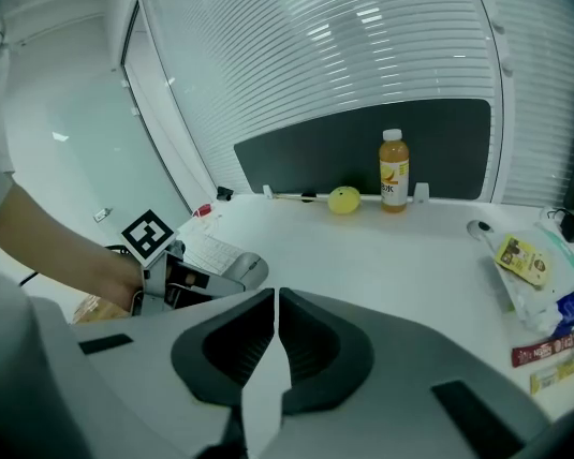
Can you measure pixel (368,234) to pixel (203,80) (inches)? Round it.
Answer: ~32 in.
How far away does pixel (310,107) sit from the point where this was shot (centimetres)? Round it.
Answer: ~37 cm.
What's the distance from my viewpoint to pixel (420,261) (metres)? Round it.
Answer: ~0.25 m.
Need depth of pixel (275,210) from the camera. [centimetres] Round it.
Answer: ~56 cm.
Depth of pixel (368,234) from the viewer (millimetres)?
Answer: ~348 mm.
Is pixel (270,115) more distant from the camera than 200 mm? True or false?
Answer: True.
